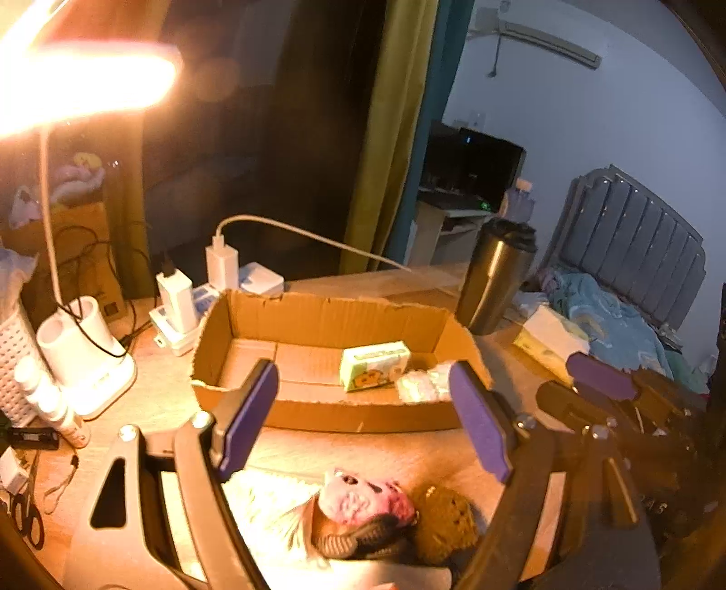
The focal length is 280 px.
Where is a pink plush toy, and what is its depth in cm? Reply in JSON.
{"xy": [363, 496], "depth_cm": 15.5}
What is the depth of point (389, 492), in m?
0.17
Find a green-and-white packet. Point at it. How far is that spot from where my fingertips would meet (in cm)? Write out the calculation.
Where the fingertips would meet: pixel (360, 365), depth ~ 13.1 cm
Green-and-white packet: pixel (374, 365), depth ~ 25.8 cm
Ahead = object depth - fingertip depth = 25.8 - 13.1 = 12.7 cm
Right of the fingertips ~ 1.3 cm
Down from the fingertips ~ 3.4 cm
Total distance = sqrt(ahead**2 + right**2 + down**2) = sqrt(12.7**2 + 1.3**2 + 3.4**2) = 13.2 cm
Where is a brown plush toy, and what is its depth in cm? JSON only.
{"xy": [447, 522], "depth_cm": 14.1}
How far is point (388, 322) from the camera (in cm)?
31.2
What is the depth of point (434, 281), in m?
0.51
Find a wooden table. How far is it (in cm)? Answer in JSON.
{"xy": [150, 399], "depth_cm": 20.4}
